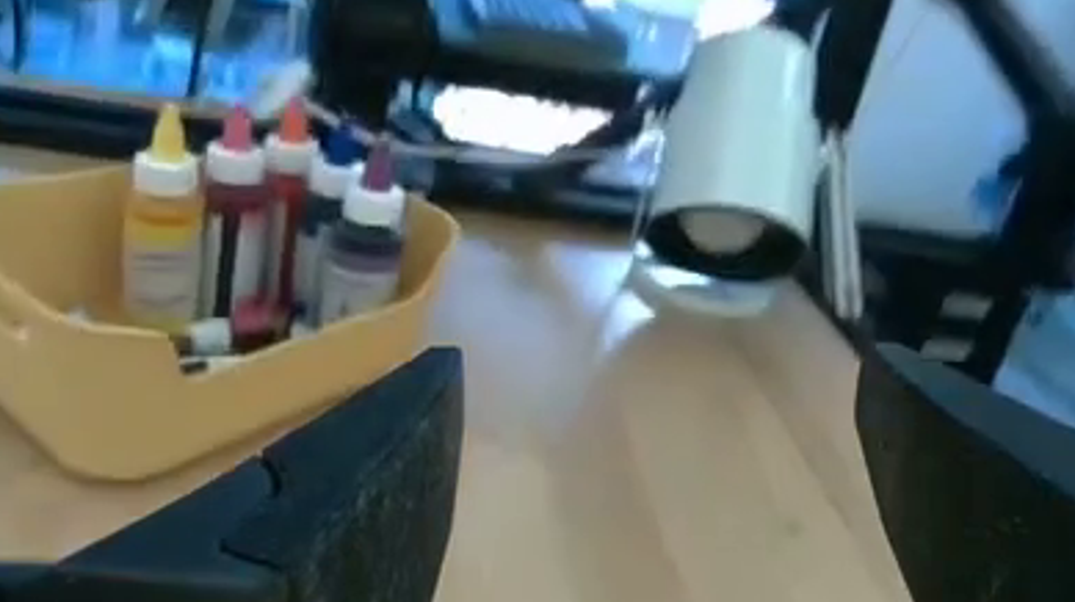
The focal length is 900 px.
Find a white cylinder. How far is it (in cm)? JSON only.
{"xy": [730, 205], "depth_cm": 53.5}
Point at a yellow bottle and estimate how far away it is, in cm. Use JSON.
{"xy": [161, 230], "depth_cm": 39.9}
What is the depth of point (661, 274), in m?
0.620
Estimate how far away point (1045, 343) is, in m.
2.823
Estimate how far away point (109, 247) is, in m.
0.424
